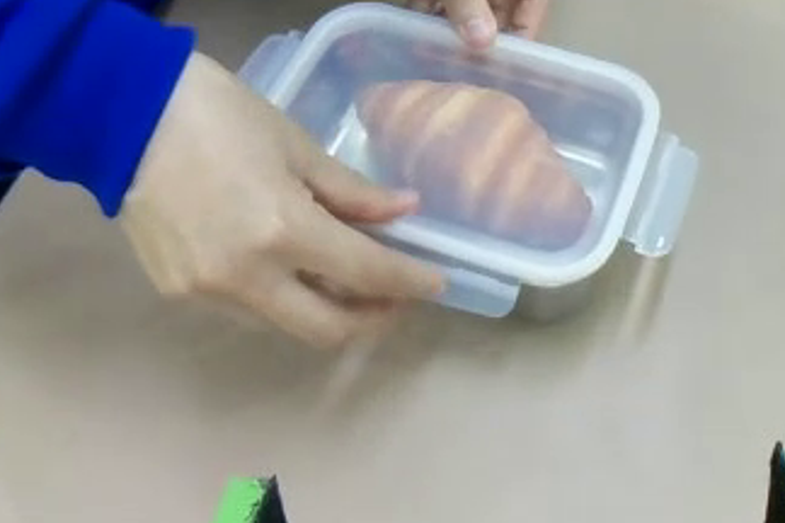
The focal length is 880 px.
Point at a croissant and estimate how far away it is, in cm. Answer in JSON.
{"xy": [463, 144], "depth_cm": 43.5}
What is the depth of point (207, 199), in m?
0.331
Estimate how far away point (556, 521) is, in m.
0.379
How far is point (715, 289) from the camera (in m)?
0.445
